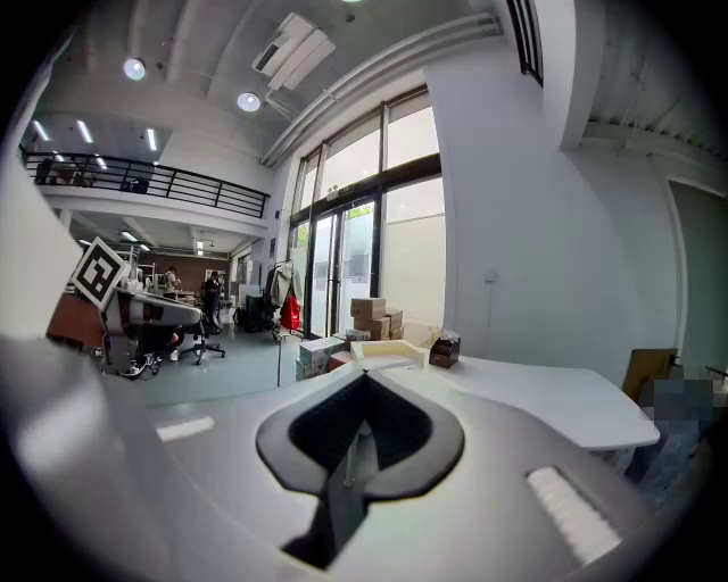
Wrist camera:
So how far away from us is the tray at (387, 352) in this picture? Give it in m. Answer: 0.88 m
So how far away from us is the spot at (238, 169) in this picture? Give it in m. Answer: 3.56 m
So how far away from us is the spot at (478, 231) in this picture? Give it in m. Answer: 1.26 m
So how far away from us is the spot at (487, 158) in this picture? Give it in m. Answer: 1.17 m
So how far away from us is the spot at (261, 243) in this picture? Give it in m. Answer: 4.41 m
So how far away from us is the spot at (416, 370) in this picture? Give it in m. Answer: 0.70 m
